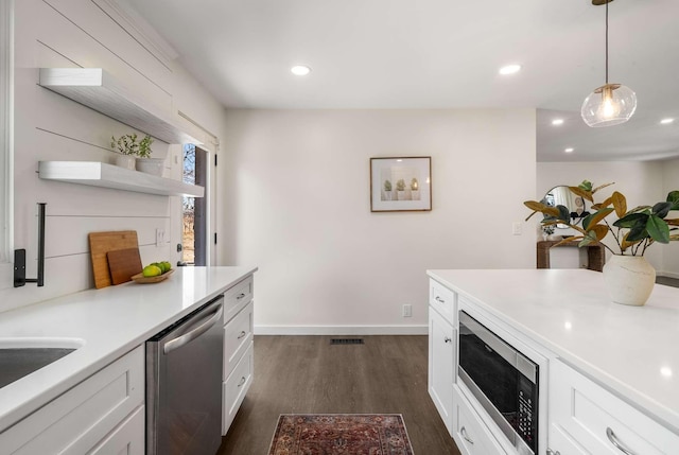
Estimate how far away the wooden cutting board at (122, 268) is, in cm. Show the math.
Opposite edges: (121, 249), (127, 282)
Physical span ≈ 18.6 cm
Apparent span = √((127 − 121)² + (282 − 249)²) = 34 px
Focal length ≈ 310 px
Distance from the camera = focal length × physical span / apparent span = 310 × 18.6 / 34 = 169.6 cm
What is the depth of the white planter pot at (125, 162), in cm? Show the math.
Opposite edges: (115, 160), (136, 163)
Physical span ≈ 10.9 cm
Apparent span = √((136 − 115)² + (163 − 160)²) = 21 px
Distance from the camera = focal length × physical span / apparent span = 310 × 10.9 / 21 = 160.9 cm
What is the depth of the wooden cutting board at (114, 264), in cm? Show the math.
Opposite edges: (114, 230), (114, 285)
Physical span ≈ 28.4 cm
Apparent span = 285 − 230 = 55 px
Distance from the camera = focal length × physical span / apparent span = 310 × 28.4 / 55 = 160.1 cm
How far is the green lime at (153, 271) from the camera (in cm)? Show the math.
Opposite edges: (141, 272), (162, 269)
Physical span ≈ 11.3 cm
Apparent span = √((162 − 141)² + (272 − 269)²) = 21 px
Distance from the camera = focal length × physical span / apparent span = 310 × 11.3 / 21 = 166.8 cm
